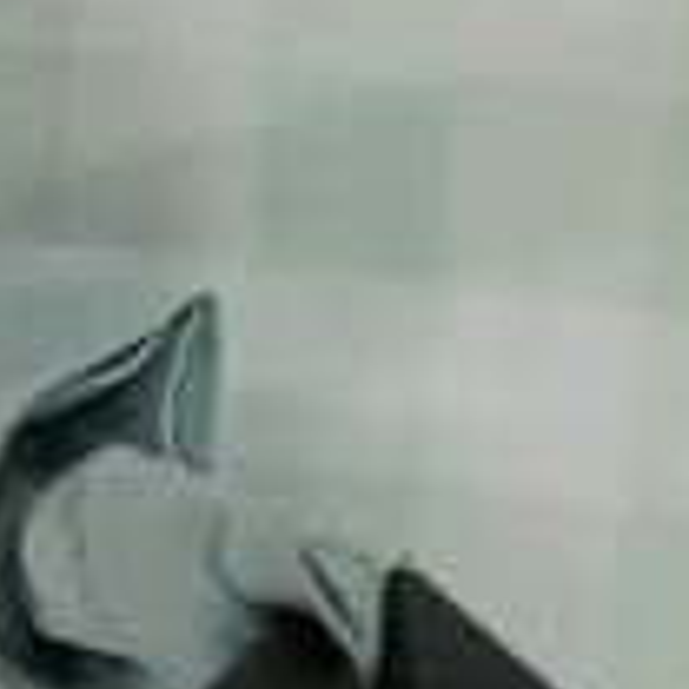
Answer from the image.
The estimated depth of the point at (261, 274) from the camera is 298 millimetres.
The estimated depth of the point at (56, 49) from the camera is 299 millimetres.
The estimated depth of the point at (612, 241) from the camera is 285 millimetres.
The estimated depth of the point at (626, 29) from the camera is 278 millimetres.
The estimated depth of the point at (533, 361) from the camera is 292 millimetres.
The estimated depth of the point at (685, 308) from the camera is 284 millimetres.
